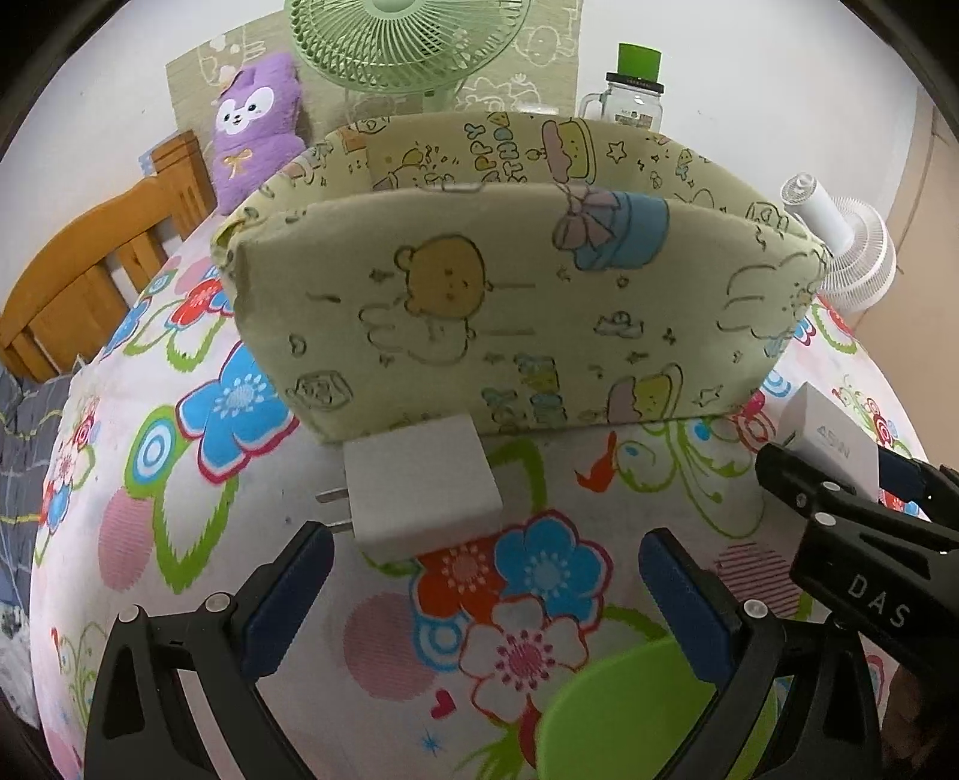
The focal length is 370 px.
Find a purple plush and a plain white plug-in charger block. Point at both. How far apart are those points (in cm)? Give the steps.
Purple plush: at (244, 161), depth ~ 28.5 cm
Plain white plug-in charger block: at (421, 486), depth ~ 10.9 cm
Offset in the image plane ~ 42.1 cm
Depth offset = 28.5 - 10.9 = 17.6 cm
Total distance = sqrt(offset in the image plane**2 + depth offset**2) = sqrt(42.1**2 + 17.6**2) = 45.6 cm
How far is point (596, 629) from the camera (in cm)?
10.4
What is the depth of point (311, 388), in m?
0.110
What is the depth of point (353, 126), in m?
0.147
